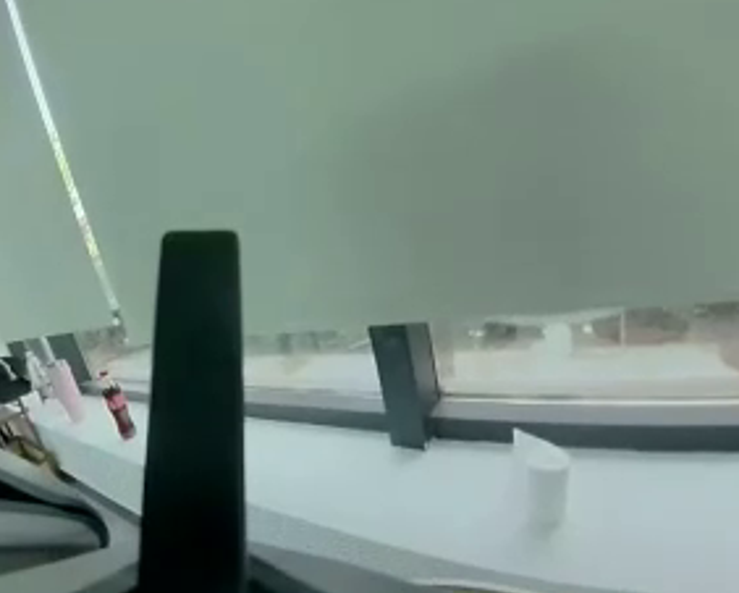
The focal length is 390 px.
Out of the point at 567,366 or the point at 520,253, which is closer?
the point at 520,253

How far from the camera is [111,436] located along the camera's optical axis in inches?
43.37

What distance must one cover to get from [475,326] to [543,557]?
451 mm

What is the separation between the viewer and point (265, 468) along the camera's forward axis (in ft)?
2.753

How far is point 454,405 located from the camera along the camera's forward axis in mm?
863

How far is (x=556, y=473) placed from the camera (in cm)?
55.4

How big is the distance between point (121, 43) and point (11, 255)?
1.307 m

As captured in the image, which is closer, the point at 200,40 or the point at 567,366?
the point at 200,40

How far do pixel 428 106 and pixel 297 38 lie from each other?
24.7 centimetres

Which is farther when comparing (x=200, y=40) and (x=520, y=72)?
(x=200, y=40)

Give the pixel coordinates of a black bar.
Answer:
(197, 373)

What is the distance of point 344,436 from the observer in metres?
0.912

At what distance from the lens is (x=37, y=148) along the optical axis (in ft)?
3.229

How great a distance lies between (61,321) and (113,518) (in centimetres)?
89.3

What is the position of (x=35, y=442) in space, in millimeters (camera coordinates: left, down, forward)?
(1742, 801, 1515)

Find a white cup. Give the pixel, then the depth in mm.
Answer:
(551,486), 557 mm

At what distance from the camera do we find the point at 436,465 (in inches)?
30.06

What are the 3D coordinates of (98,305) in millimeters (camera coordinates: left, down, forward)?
(895, 18, 1113)

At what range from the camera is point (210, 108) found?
28.04 inches
